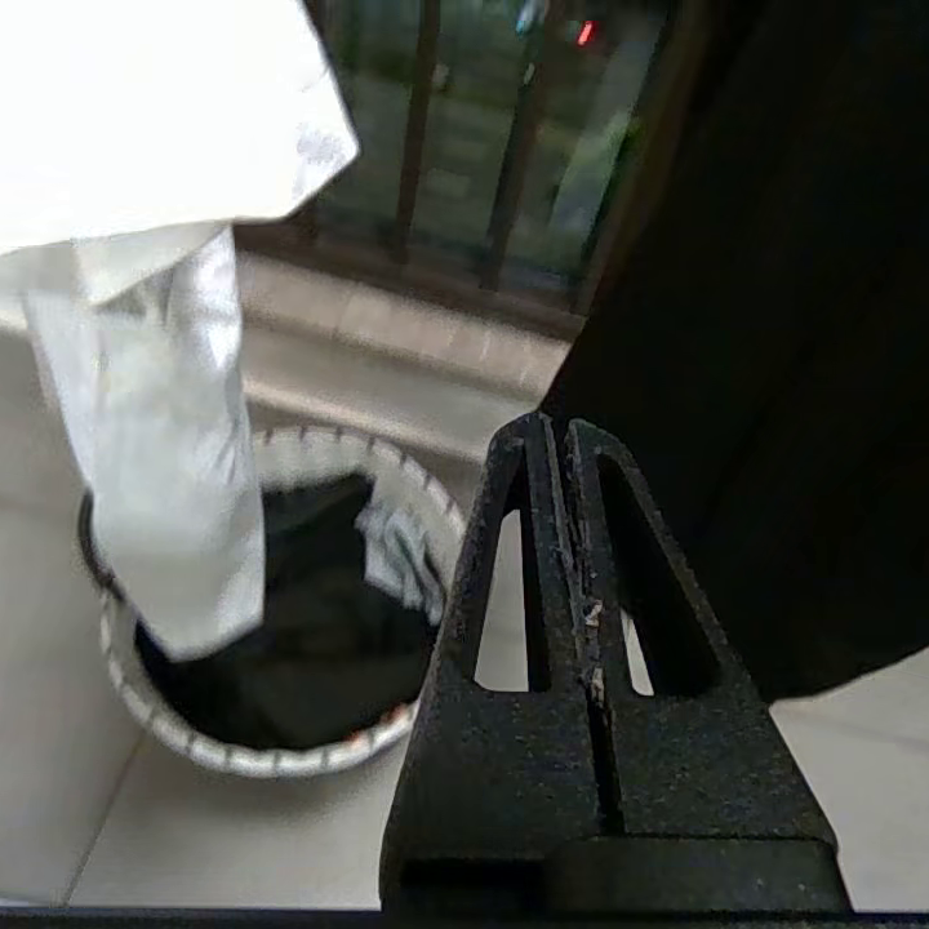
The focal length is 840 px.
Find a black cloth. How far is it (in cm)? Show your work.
Pixel: (319, 672)
Opposite edges: (152, 681), (373, 586)
Apparent span = √((373 − 152)² + (681 − 586)²) = 241 px
Real span ≈ 23.4 cm
Depth = focal length × real span ÷ apparent span = 840 × 23.4 ÷ 241 = 81.6 cm
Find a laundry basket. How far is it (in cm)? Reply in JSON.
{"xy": [312, 453], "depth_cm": 93.7}
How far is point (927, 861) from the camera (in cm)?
109.8
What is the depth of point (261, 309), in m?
1.105
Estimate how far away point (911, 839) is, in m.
1.115
